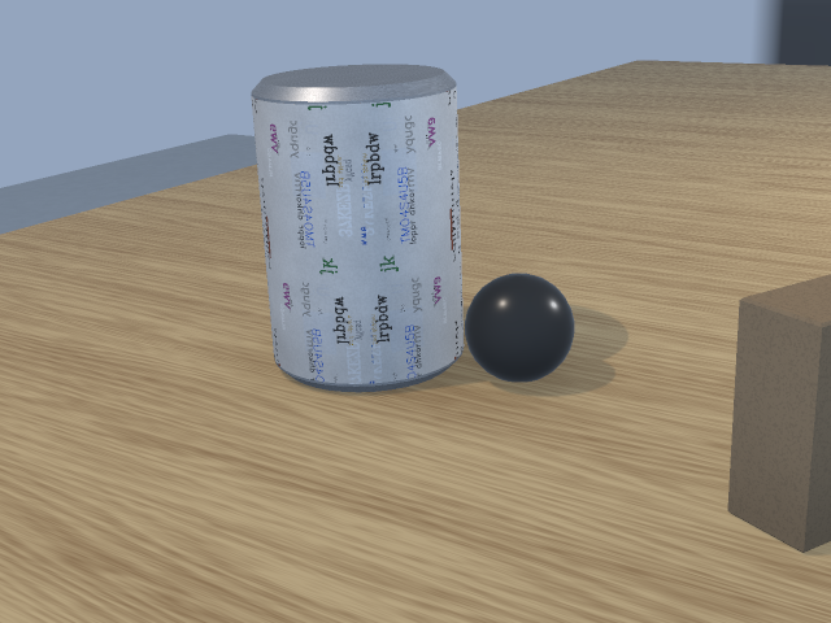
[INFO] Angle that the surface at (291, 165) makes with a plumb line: 0 degrees
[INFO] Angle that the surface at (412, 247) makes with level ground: 90 degrees
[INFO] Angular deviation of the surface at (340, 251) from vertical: 0 degrees
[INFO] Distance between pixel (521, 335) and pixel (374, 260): 2.3 in
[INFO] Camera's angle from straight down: 71 degrees
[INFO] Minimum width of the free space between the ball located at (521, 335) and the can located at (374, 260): 0.2 in
